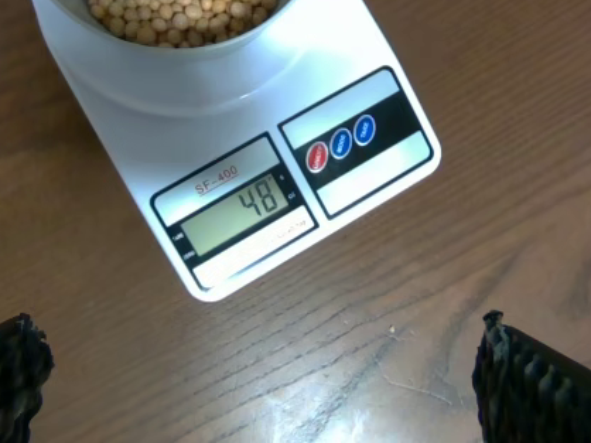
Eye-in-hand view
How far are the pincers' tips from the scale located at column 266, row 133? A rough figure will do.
0.15 metres
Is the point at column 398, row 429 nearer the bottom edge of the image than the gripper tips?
yes
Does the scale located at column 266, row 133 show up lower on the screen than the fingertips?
no
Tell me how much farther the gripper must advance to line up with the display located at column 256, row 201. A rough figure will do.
0.13 metres
